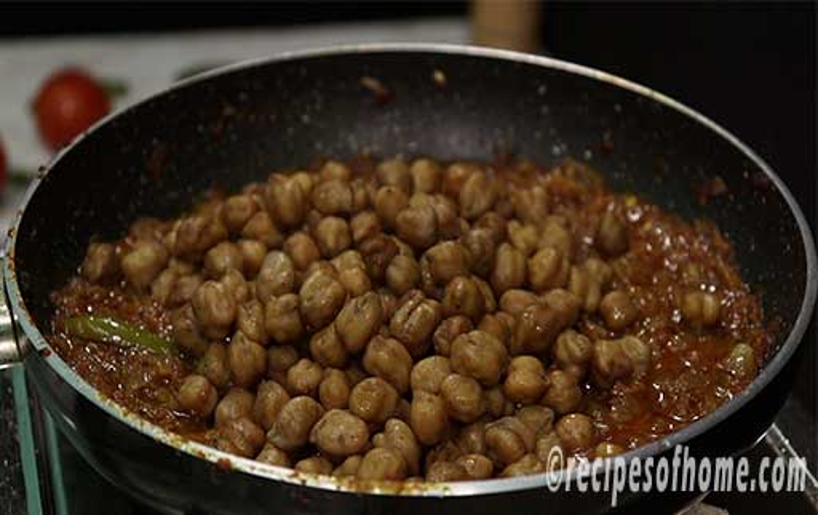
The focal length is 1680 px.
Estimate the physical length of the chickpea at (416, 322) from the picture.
roughly 0.015 meters

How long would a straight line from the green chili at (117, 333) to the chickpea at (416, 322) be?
roughly 0.073 meters

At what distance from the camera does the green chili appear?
roughly 0.398 meters

